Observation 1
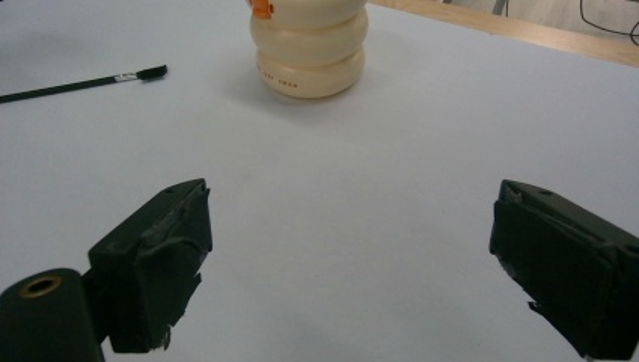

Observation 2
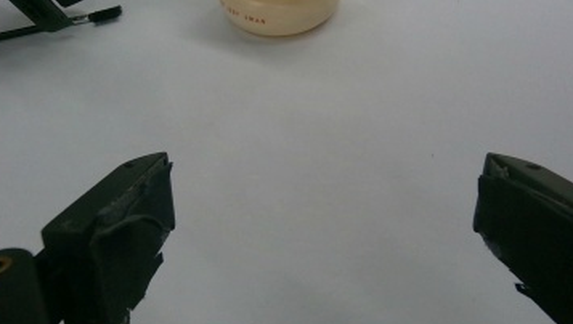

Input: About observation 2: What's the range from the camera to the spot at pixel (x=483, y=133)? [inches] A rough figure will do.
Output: 8 inches or so.
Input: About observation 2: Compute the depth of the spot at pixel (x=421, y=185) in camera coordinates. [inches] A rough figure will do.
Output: I'd estimate 8 inches.
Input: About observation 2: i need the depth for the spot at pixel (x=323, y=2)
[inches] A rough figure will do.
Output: It's 10 inches away.
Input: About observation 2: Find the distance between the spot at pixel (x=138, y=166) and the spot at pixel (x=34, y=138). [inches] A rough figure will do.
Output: Somewhere around 8 inches.
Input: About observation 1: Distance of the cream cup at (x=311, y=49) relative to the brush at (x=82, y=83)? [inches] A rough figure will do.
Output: Close to 9 inches.
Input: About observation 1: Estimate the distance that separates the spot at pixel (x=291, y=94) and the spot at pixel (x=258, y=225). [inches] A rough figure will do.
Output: approx 5 inches
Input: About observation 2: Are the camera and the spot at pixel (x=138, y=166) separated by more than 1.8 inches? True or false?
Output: True
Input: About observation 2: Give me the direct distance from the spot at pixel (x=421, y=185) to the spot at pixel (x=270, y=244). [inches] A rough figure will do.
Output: roughly 4 inches
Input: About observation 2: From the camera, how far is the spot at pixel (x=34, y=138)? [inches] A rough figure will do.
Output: About 9 inches.
